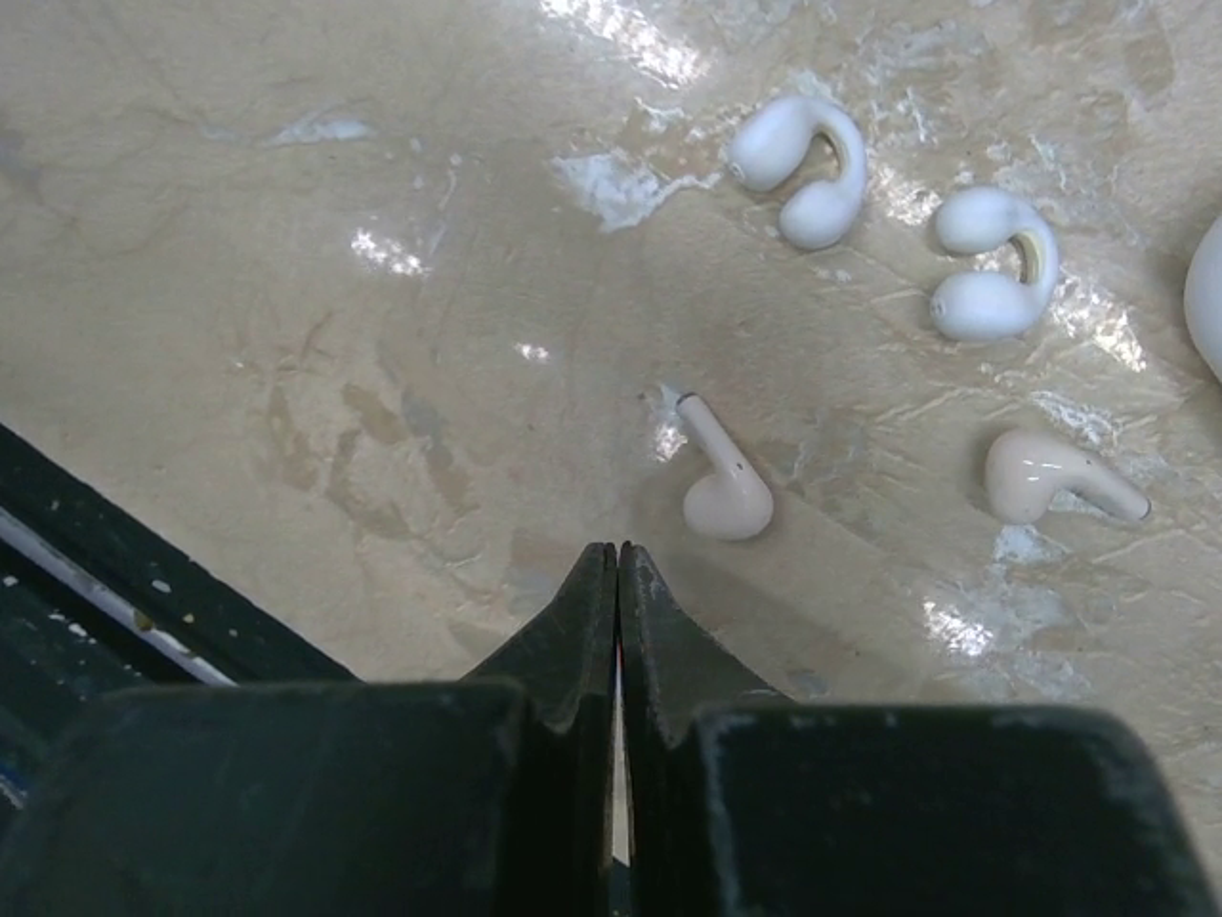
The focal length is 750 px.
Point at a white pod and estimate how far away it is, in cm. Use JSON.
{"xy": [978, 304], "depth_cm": 13.3}
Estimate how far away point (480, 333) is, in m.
0.170
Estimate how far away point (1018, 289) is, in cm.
13.3
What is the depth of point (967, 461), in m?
0.152
